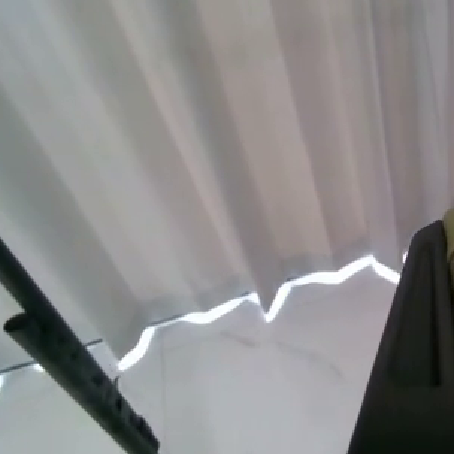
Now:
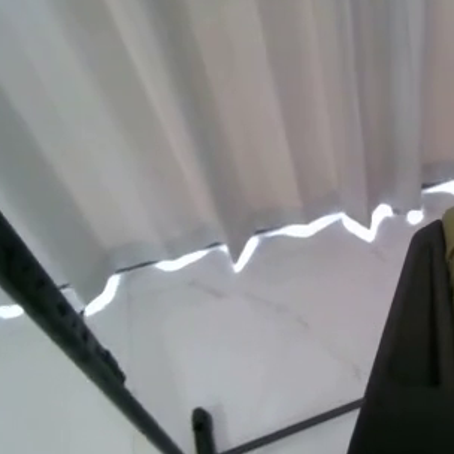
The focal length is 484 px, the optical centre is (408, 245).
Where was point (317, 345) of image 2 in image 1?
[351, 396]
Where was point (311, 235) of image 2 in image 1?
[342, 281]
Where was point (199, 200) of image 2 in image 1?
[230, 251]
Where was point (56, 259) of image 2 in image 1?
[91, 315]
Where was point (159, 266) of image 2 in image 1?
[191, 319]
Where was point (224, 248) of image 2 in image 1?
[255, 297]
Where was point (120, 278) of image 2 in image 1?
[153, 331]
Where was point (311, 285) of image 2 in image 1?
[343, 333]
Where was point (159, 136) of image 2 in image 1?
[190, 190]
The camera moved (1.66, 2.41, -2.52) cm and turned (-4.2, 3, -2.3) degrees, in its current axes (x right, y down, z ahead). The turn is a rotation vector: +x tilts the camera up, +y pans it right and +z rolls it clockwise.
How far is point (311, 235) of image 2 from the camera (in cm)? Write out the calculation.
Match in image 1: (342, 281)
Lens distortion: small
With the camera's turn undone = (342, 281) rotated by (4.2, -3, 2.3) degrees = (315, 242)
Shift in y = 242 - 235 = 7 px, too small to triangulate
Depth by eye ≈ 155.4 cm
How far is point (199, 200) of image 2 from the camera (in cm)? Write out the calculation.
Match in image 1: (230, 251)
Lens distortion: small
With the camera's turn undone = (230, 251) rotated by (4.2, -3, 2.3) degrees = (201, 207)
Shift in y = 207 - 200 = 7 px, too small to triangulate
Depth by eye ≈ 132.7 cm
